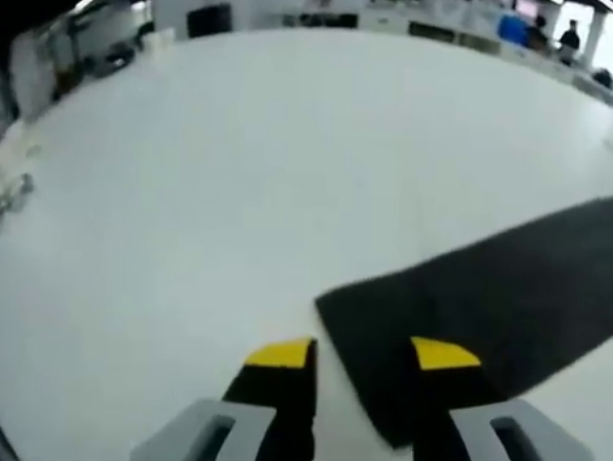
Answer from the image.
Q1. Which is nearer to the camera, would you say: pixel x=514, y=25 or pixel x=291, y=230?
A1. Of pixel x=514, y=25 and pixel x=291, y=230, the shallower in depth is pixel x=291, y=230.

Q2. Where along the depth axis is pixel x=239, y=311, counting from the camera (metres)?
A2. Pixel x=239, y=311 is at a depth of 0.139 m.

Q3. I'm trying to figure out if pixel x=330, y=131 or pixel x=337, y=30 is closer to the camera. Which?
A3. Checking pixel x=330, y=131 against pixel x=337, y=30, the one with less depth is pixel x=330, y=131.

Q4. Tell me how far it is between pixel x=330, y=131 and pixel x=514, y=25. (in metres)
A4. The actual distance between pixel x=330, y=131 and pixel x=514, y=25 is close to 2.532 m.

Q5. How far is pixel x=523, y=387 from me, looking through this camera (metres)?
A5. From the lens, pixel x=523, y=387 is about 0.091 m away.

Q6. Estimate the camera's range to pixel x=257, y=4. (in metres)
A6. From the viewpoint of this photo, pixel x=257, y=4 is 1.875 m away.

Q7. Estimate how far pixel x=257, y=4 lies from pixel x=337, y=30 in the physical scene. (in metres)
A7. The real-world distance between pixel x=337, y=30 and pixel x=257, y=4 is approximately 1.897 m.

